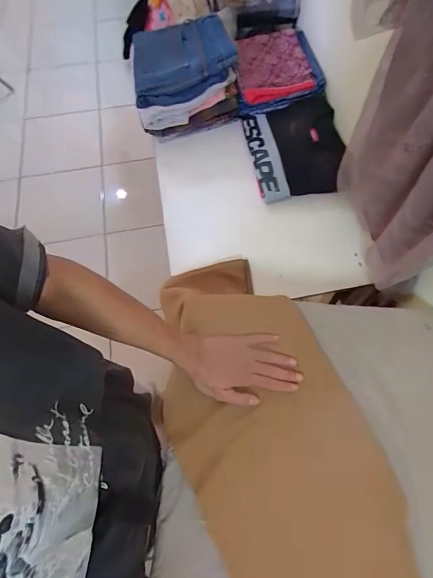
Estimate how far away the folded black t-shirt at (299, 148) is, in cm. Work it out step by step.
Opposite edges: (301, 99), (328, 194)
Physical span ≈ 26.4 cm
Span in pixels = √((328 - 301)² + (194 - 99)²) = 99 px
Focal length ≈ 360 px
Distance from the camera = focal length × physical span / span in pixels = 360 × 26.4 / 99 = 96.0 cm
